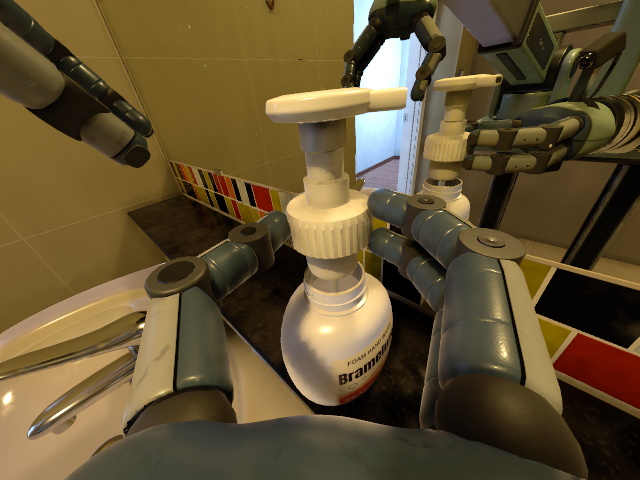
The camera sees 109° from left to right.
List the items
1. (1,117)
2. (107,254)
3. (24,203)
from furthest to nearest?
(107,254), (24,203), (1,117)

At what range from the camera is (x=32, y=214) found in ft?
1.635

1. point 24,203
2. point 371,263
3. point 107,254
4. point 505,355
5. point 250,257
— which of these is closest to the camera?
point 505,355

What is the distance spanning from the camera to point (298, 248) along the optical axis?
0.406ft

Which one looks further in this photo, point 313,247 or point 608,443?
point 608,443

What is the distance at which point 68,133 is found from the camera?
92 millimetres

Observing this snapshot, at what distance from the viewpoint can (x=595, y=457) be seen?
0.147 m

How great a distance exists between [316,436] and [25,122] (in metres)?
0.770

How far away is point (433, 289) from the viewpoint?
0.301 ft

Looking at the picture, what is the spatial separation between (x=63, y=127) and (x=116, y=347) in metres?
0.328

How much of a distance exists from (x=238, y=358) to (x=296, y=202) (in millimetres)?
329

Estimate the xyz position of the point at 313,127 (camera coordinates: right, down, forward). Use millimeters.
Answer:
(-3, -48, 98)

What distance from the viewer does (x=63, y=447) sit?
1.268 feet

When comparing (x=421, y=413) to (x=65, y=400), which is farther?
(x=65, y=400)

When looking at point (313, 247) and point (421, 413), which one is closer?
point (421, 413)

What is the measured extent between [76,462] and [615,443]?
0.671 meters

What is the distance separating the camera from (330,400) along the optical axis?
0.164 meters

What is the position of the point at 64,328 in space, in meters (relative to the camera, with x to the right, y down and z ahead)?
(-0.532, 0.184, 0.477)

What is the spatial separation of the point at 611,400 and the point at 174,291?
30.1 cm

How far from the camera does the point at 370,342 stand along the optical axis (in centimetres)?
14.8

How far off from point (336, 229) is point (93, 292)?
0.691 metres

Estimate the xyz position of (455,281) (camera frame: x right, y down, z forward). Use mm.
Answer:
(37, 11, 62)

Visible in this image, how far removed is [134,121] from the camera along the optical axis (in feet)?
0.557
